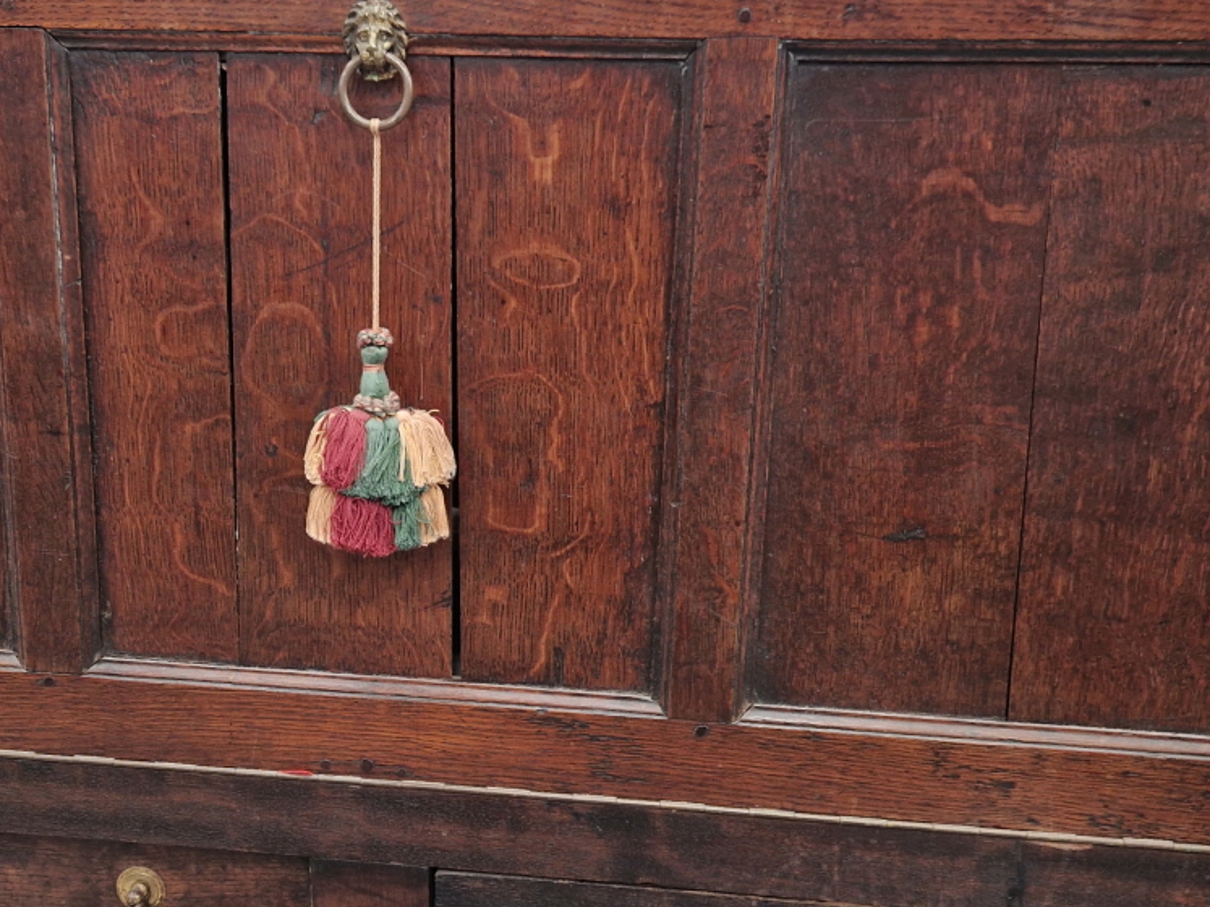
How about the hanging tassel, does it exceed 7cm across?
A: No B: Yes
B
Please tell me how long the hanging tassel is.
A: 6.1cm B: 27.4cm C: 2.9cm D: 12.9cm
D
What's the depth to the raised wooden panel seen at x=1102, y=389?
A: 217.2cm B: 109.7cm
B
